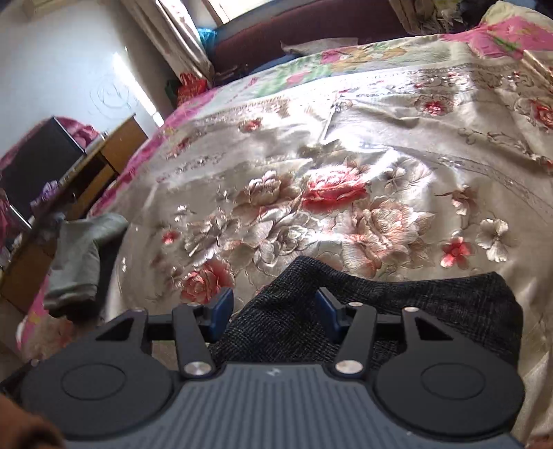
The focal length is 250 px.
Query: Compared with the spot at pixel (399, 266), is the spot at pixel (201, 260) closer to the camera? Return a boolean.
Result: False
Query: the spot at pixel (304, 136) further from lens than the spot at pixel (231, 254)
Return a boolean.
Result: True
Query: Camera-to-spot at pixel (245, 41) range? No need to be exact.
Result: 173 centimeters
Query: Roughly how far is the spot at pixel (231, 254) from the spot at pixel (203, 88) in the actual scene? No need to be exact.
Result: 215 centimeters
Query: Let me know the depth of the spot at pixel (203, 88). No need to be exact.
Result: 196 centimeters
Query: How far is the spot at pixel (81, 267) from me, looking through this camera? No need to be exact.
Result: 39 centimeters
